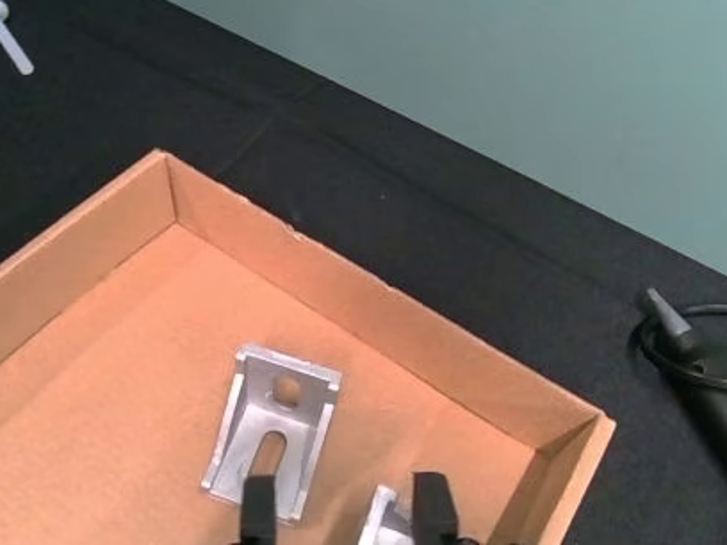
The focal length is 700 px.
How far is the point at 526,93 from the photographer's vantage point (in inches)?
26.88

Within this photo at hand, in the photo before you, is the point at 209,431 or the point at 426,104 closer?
the point at 209,431

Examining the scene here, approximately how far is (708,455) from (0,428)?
26.4 cm

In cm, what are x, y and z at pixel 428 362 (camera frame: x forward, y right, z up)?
(27.1, 2.4, -3.4)

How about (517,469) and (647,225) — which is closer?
(517,469)

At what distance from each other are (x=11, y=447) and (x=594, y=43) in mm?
559

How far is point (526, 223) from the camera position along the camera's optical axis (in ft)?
1.11

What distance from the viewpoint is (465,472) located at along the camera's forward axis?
259 mm

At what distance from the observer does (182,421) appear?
0.828 ft

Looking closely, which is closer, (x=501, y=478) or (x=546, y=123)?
(x=501, y=478)

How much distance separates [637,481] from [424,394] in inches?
3.26

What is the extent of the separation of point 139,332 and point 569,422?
6.43 inches

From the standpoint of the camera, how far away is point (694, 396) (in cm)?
28.2

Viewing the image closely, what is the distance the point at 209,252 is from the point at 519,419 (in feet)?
0.47

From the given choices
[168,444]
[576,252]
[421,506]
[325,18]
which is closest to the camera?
[421,506]

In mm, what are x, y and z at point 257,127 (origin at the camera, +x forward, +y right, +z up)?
(356, -54, 74)

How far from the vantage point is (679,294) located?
325mm

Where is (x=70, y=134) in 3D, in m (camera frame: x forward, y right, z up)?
(0.338, -0.146, 0.069)

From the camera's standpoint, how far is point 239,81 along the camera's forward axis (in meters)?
0.38

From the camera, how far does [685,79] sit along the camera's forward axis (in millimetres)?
598

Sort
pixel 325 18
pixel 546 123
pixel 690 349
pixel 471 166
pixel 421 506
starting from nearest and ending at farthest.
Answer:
pixel 421 506, pixel 690 349, pixel 471 166, pixel 546 123, pixel 325 18

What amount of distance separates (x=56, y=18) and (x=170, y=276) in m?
0.21

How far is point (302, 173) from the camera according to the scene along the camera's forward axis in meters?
0.34
